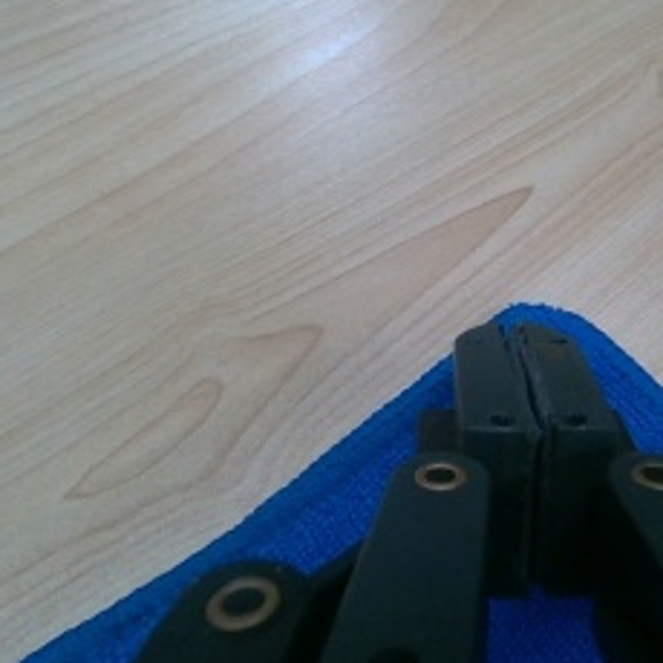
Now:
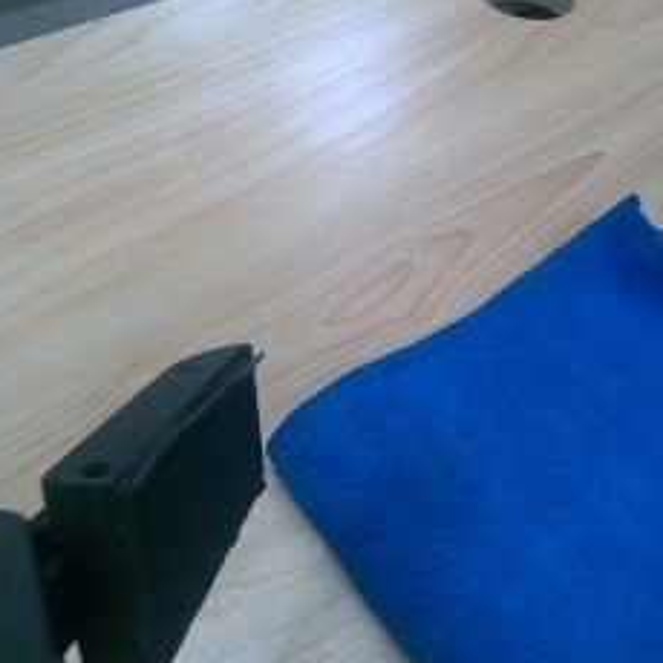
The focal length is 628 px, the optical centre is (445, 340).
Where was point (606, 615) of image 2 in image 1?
out of view
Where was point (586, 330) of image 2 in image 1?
hidden
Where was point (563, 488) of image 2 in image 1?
out of view
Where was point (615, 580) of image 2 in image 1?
out of view
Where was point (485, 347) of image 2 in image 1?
[311, 537]
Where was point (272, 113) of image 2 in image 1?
[54, 132]
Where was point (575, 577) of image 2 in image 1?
out of view
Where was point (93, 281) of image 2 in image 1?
out of view
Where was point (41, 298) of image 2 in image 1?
out of view
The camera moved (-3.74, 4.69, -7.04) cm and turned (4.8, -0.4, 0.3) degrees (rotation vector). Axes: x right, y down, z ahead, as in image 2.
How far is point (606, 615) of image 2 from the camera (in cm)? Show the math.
Match in image 1: out of view, so can't triangulate
Estimated depth ≈ 15.1 cm
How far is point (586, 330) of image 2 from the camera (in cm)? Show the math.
Match in image 1: hidden, so can't triangulate
Estimated depth ≈ 19.7 cm
